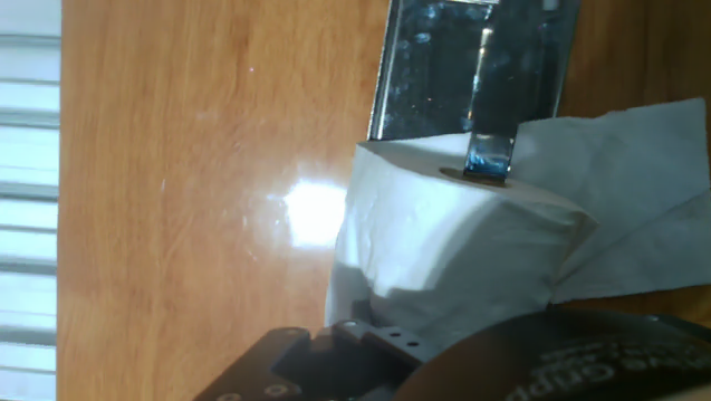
depth at pixel (154, 129):
0.301 m.
Euclidean pixel (29, 213)–pixel (384, 142):
0.220 m.
viewer distance to pixel (20, 306):
0.316 m.
pixel (384, 142) depth value:
0.284 m.
measured depth of pixel (68, 231):
0.310 m.
pixel (29, 213) depth from viewpoint:
0.311 m.
